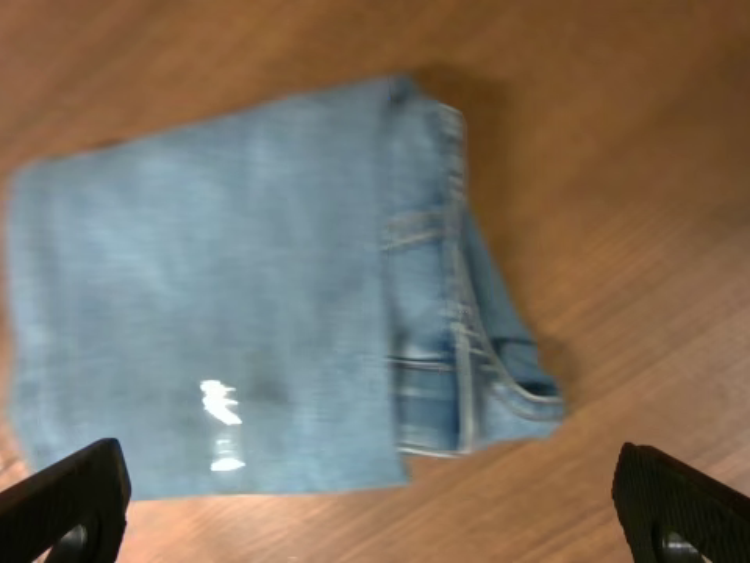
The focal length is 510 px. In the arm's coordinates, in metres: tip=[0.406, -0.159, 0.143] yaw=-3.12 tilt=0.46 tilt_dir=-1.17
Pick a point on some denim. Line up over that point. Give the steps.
Denim: pixel (247, 252)
Spot straight below the gripper: (434, 361)
Offset right in the picture ≈ -0.085 m
Offset up in the picture ≈ 0.045 m
Picture right, in the arm's axes = (cos(yaw), sin(yaw)) = (cos(-3.12), sin(-3.12)) = (-1.000, -0.022)
Picture up, in the arm's axes = (-sin(yaw), cos(yaw)) = (0.022, -1.000)
Move = offset right · picture right + offset up · picture up = -0.085 · (-1.000, -0.022) + 0.045 · (0.022, -1.000) = (0.086, -0.043) m
New position = tip + move = (0.406, -0.159) + (0.086, -0.043) = (0.492, -0.202) m
Distance to move = √(0.086² + (-0.043)²) = 0.096 m
Lined up before moving (within 0.02 m)? 0.096 ≥ 0.02, so no
